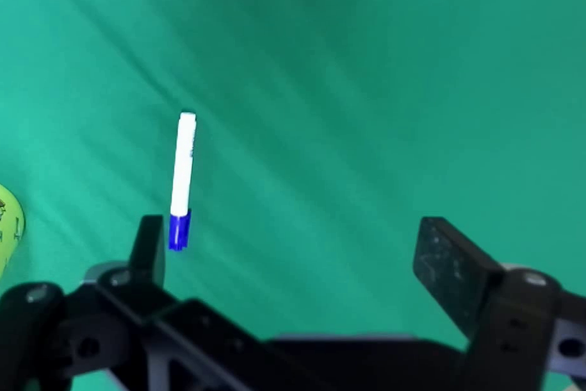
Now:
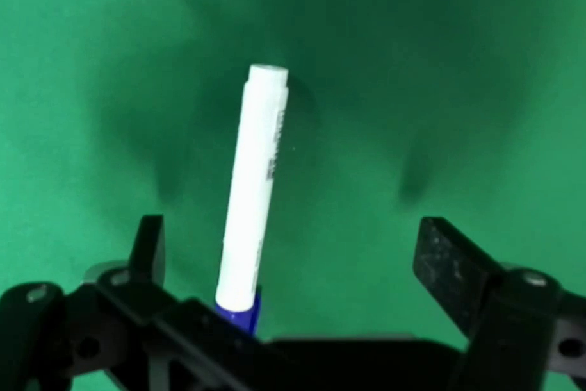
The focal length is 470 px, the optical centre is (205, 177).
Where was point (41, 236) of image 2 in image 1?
[95, 185]
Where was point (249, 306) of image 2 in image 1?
[185, 214]
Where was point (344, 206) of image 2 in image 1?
[225, 170]
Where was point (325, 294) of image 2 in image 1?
[220, 212]
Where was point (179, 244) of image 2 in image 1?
[154, 188]
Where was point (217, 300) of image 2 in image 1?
[171, 212]
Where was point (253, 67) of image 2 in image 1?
[182, 113]
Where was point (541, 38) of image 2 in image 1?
[297, 100]
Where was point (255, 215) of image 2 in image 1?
[185, 172]
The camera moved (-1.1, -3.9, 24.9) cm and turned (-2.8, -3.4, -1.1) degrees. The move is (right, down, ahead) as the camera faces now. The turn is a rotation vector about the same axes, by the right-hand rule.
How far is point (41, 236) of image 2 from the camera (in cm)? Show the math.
Match in image 1: (95, 185)
Lens distortion: small
Without the rotation = (95, 185) rotated by (2.8, 3.4, 1.1) degrees = (124, 160)
Disparity in x = 124 - 41 = 83 px
Pixels from centre = 124 - 205 = -81 px
Depth = (focal length · move right - pixels from centre · move ahead) / disparity = (470 · (-1.1) - (-81) · 24.9) / 83 = (-517 - (-2016.9)) / 83 = 1499.9 / 83 = 18.1 cm
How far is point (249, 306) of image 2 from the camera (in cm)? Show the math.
Match in image 1: (185, 214)
Lens distortion: small
Without the rotation = (185, 214) rotated by (2.8, 3.4, 1.1) degrees = (212, 191)
Disparity in y = 191 - 306 = -115 px
Pixels from centre = 191 - 177 = 14 px
Depth = (focal length · move down - pixels from centre · move ahead) / disparity = (470 · (-3.9) - 14 · 24.9) / (-115) = (-1833 - 348.6) / (-115) = -2181.6 / (-115) = 19.0 cm
